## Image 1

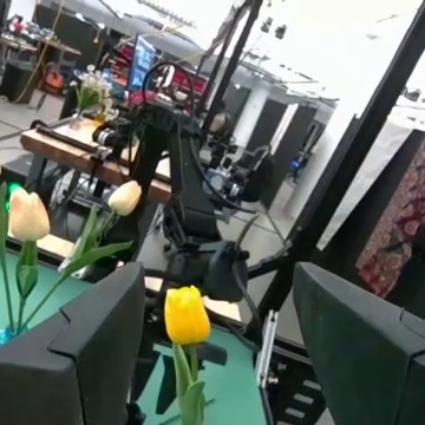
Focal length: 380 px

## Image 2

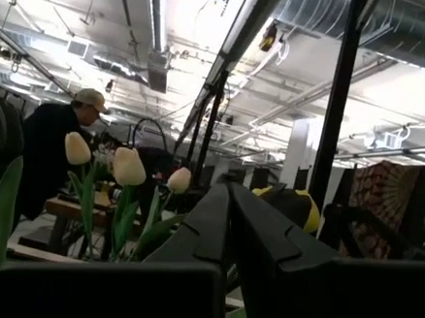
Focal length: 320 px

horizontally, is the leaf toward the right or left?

left

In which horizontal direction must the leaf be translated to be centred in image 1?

right

